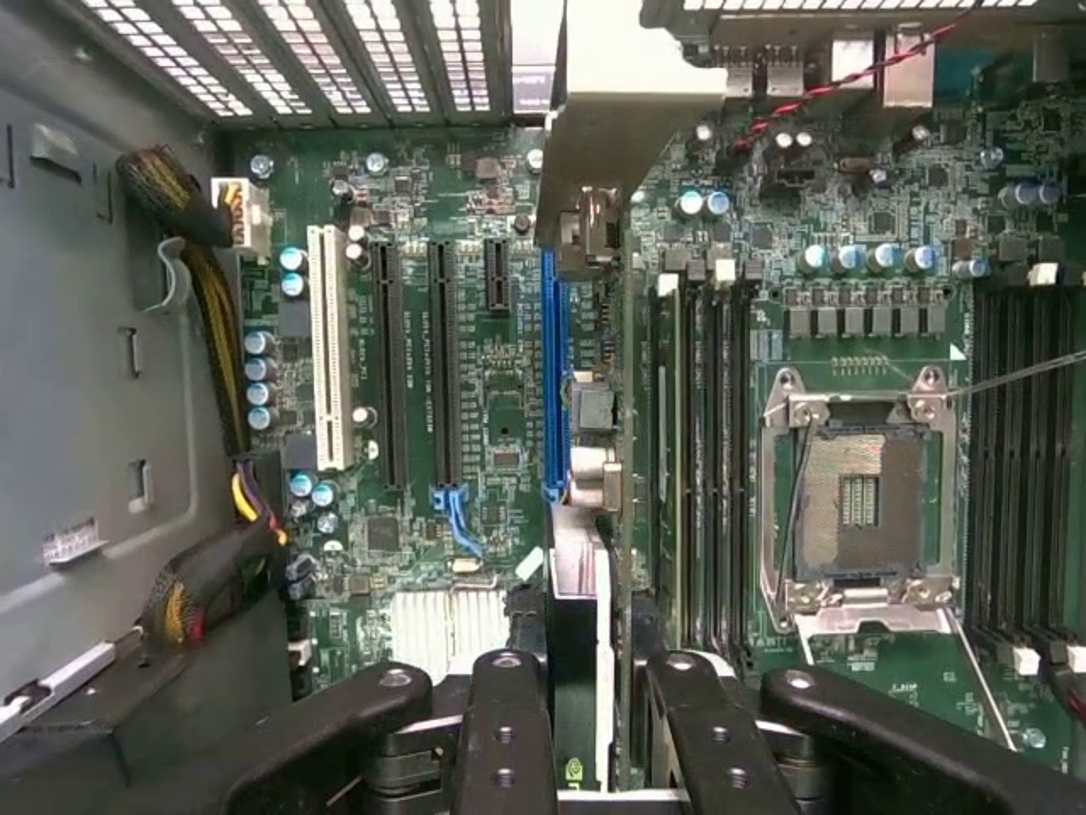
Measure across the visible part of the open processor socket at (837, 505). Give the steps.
True span ≈ 7.7 cm
Edges: (759, 505), (952, 505)
Span in pixels = 952 - 759 = 193 px
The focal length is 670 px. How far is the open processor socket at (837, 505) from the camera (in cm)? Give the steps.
Distance = focal length * true span / span in pixels = 670 * 7.7 / 193 = 26.7 cm
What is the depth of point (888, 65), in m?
0.196
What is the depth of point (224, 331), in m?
0.232
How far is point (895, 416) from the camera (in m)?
0.253
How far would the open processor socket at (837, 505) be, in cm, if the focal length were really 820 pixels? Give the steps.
Distance = focal length * true span / span in pixels = 820 * 7.7 / 193 = 32.7 cm
